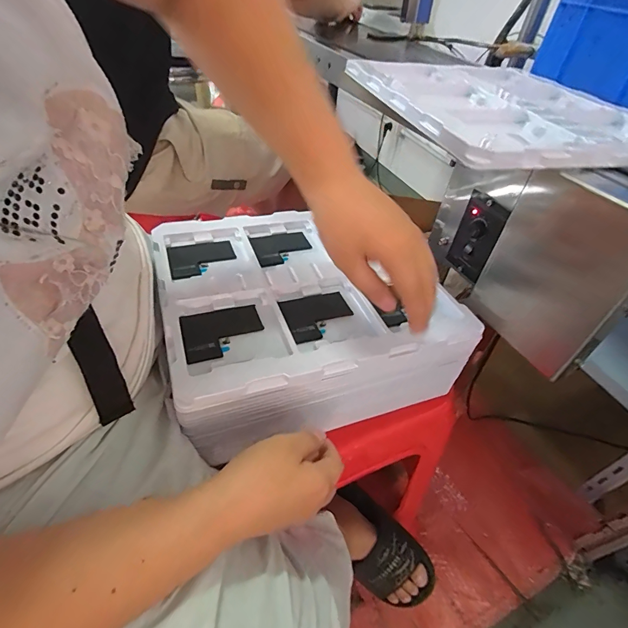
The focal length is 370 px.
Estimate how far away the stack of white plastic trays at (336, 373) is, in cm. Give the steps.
Edge pixels: (163, 331), (484, 331)
Real size ≈ 39.5 cm
Size in the image = 484 - 163 = 321 px
Depth = focal length * real size / size in the image = 370 * 39.5 / 321 = 45.5 cm
